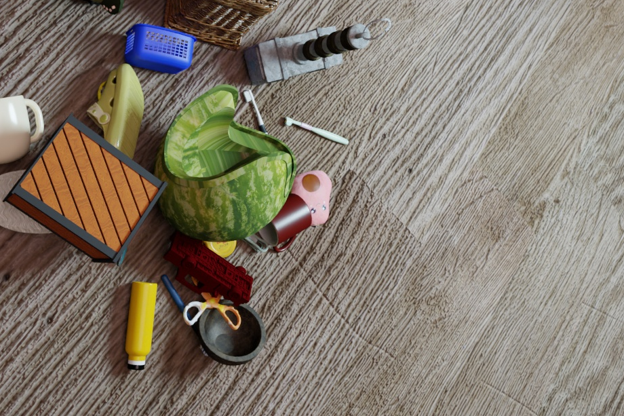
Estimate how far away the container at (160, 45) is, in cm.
109.4
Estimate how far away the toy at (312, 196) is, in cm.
122.0
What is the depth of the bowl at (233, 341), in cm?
110.5
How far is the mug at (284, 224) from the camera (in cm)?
118.4
